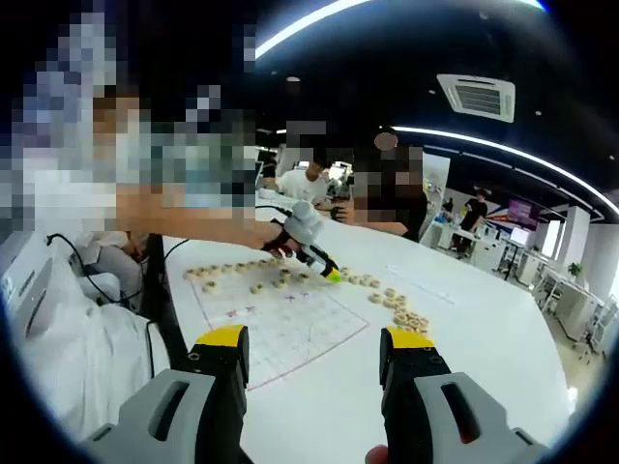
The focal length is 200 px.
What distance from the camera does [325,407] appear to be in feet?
0.56

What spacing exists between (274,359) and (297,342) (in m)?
0.05

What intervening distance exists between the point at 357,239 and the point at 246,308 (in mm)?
680

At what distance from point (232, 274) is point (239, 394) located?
38.8 centimetres

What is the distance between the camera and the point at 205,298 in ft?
1.04

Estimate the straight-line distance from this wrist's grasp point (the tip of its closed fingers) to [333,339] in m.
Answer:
0.20

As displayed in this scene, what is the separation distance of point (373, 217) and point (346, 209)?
175 mm

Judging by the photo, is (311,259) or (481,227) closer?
(311,259)

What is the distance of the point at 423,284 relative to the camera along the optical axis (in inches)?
21.79

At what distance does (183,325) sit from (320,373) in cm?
21.2

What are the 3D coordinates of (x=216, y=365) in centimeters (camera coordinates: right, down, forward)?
(-4.1, 5.6, 6.5)

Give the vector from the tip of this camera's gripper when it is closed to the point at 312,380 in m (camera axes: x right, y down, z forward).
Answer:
(-0.013, 0.131, 0.082)

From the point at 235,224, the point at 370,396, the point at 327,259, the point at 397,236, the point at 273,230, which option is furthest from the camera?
the point at 397,236

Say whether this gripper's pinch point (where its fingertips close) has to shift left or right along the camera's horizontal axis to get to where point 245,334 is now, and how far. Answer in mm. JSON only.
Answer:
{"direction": "left", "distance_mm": 50}

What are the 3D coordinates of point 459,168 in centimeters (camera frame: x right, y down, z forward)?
(374.5, -167.6, 407.3)

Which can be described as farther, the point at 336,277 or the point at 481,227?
the point at 481,227

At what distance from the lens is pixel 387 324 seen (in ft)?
1.14

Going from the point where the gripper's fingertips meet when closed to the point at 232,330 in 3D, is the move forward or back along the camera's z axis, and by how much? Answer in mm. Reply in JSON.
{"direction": "back", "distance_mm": 30}

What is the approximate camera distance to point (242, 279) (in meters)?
0.41

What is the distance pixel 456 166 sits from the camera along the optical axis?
161.31 inches

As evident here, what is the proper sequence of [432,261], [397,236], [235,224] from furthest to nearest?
[397,236] > [432,261] > [235,224]

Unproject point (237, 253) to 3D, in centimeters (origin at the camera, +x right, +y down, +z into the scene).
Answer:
(-20.8, 5.4, 52.5)

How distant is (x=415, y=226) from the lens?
1.25 meters

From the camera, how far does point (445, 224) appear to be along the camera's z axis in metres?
3.00

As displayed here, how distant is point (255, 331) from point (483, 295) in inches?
28.81

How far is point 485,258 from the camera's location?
7.119 feet

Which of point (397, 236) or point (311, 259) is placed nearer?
point (311, 259)
